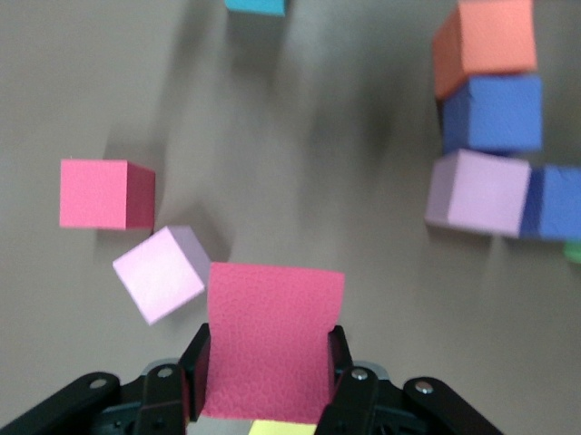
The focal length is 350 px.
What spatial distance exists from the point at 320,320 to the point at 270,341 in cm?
2.3

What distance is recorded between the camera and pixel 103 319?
370mm

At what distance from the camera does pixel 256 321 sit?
147mm

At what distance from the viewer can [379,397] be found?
110 mm

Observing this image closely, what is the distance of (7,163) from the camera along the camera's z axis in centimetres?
37.3

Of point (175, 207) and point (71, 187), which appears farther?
point (175, 207)

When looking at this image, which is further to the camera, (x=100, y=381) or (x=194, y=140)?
(x=194, y=140)

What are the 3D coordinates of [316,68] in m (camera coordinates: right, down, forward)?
(0.024, -0.157, 0.358)

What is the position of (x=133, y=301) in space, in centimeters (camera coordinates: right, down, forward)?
(-16.8, 8.4, 36.8)

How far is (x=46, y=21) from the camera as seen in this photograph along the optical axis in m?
0.370

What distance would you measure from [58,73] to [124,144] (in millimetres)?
105

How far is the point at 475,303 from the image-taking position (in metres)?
0.352

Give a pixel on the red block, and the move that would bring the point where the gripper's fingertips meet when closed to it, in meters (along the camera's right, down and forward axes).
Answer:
[271,344], offset (0.002, -0.011, -0.019)

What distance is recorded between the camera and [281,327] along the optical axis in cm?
14.7

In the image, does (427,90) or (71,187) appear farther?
(427,90)

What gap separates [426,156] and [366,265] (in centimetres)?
12.6

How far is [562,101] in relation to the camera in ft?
1.139

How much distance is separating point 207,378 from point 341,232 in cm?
23.9
